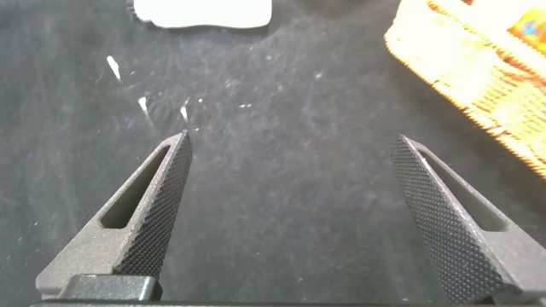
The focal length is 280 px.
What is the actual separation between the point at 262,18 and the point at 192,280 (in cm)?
24.1

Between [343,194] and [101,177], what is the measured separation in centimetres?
20.8

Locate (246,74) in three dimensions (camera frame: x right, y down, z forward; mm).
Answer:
(-24, -80, 269)

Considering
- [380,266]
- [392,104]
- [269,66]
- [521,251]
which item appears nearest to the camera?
[521,251]

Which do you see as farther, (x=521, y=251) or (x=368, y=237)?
(x=368, y=237)

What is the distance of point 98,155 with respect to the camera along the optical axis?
0.25 m

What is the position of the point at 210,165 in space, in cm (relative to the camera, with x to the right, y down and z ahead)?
(-5.2, 0.7, 23.6)

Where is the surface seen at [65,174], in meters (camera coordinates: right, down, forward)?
(-0.187, 0.016, 0.249)

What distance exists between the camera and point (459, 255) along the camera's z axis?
0.08 metres

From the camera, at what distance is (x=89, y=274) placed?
0.07 metres

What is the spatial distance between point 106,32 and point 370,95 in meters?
0.30

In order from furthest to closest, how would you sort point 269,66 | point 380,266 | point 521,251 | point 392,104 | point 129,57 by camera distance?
point 129,57
point 269,66
point 392,104
point 380,266
point 521,251

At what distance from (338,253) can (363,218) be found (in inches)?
1.25

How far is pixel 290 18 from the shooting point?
294mm

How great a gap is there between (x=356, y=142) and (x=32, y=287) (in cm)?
28.0

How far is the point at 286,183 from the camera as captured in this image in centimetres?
22.2

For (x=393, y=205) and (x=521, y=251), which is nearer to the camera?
(x=521, y=251)

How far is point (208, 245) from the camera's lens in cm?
21.1

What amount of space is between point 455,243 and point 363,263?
0.393 ft

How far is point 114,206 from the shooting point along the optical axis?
0.09 metres

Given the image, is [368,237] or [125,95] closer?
[368,237]

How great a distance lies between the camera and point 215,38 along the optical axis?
29.1 centimetres

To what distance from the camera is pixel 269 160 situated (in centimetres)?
23.1
